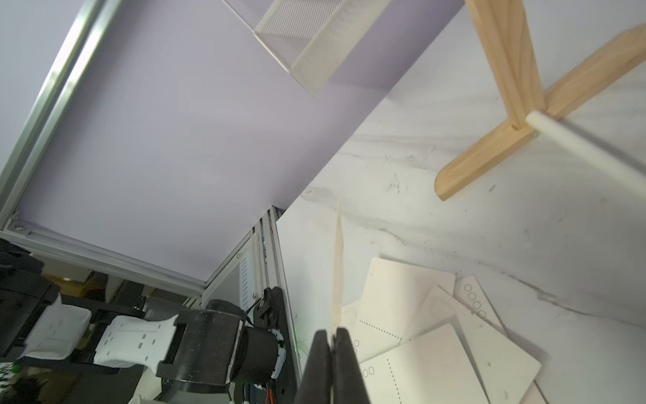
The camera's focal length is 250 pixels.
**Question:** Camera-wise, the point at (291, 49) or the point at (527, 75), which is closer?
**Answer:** the point at (527, 75)

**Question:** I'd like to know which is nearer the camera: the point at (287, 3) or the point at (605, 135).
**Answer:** the point at (605, 135)

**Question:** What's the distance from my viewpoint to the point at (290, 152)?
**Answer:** 54.4 centimetres

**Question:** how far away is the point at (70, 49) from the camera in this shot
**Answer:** 35.6 centimetres

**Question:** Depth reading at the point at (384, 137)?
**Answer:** 42.4 centimetres

